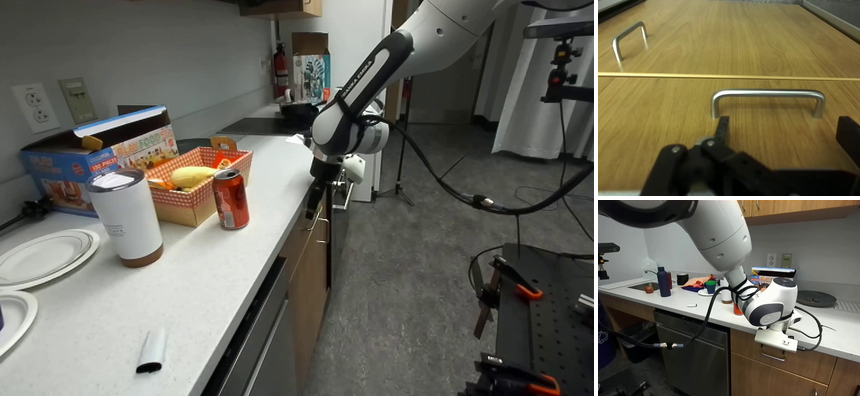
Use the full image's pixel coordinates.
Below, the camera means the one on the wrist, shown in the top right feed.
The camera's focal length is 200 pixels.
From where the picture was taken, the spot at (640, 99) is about 23.2 cm away.
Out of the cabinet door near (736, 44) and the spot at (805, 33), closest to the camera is the cabinet door near (736, 44).
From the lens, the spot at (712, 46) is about 37.1 cm away.
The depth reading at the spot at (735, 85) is 26.1 cm.
